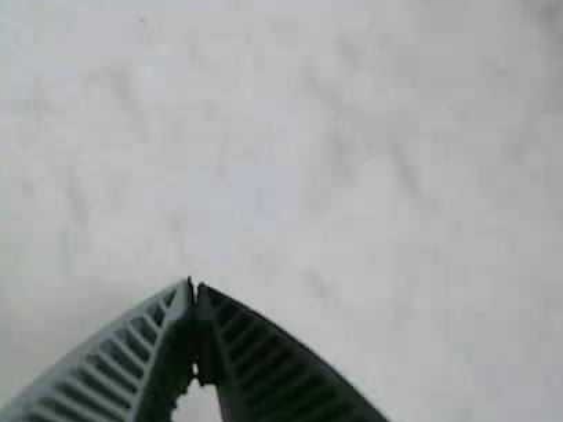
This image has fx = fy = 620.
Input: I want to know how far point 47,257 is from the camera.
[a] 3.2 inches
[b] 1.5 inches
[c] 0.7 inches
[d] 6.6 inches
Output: [d]
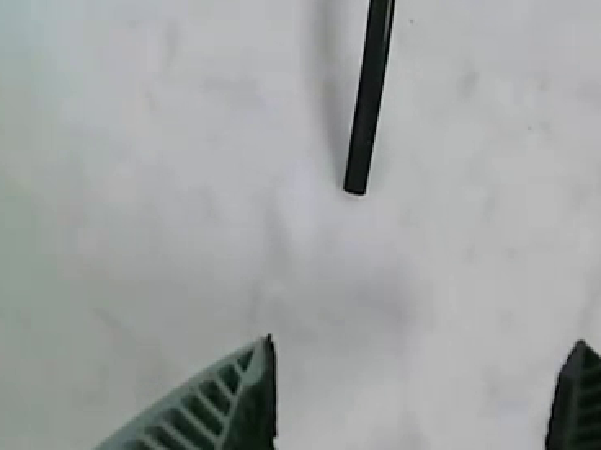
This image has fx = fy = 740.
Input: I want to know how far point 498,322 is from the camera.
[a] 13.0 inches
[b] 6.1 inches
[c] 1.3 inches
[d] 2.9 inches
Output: [b]
